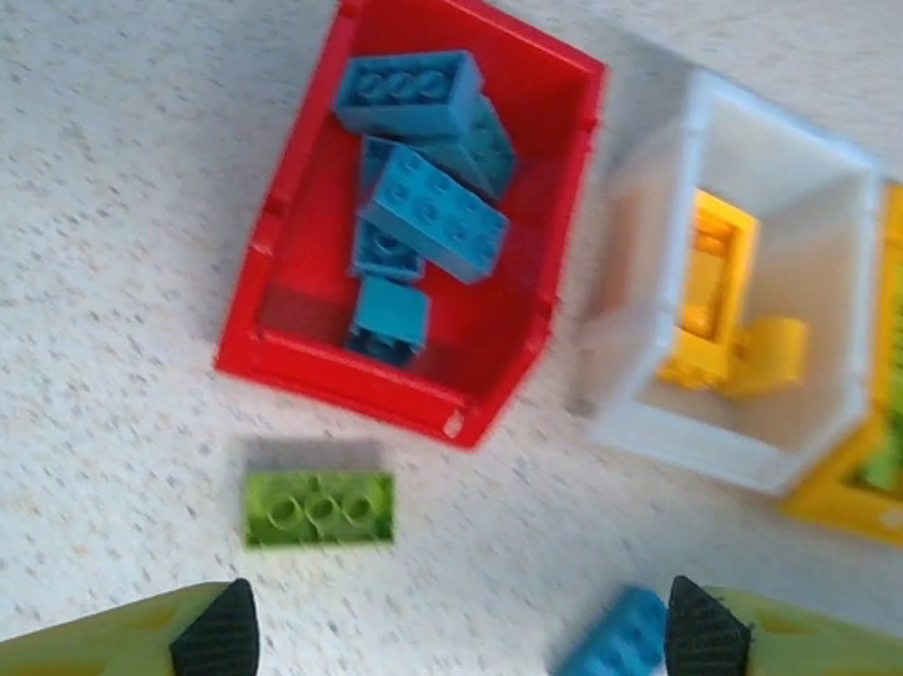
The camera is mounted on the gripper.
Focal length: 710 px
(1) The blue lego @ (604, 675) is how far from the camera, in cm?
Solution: I'd estimate 33.1 cm.
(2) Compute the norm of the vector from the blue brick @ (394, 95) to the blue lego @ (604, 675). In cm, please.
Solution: Estimated: 28.8 cm.
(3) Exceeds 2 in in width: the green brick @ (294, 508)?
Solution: No.
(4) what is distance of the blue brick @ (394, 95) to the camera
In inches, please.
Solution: Estimated at 12.8 in.
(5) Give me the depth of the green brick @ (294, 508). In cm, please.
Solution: The depth is 29.7 cm.
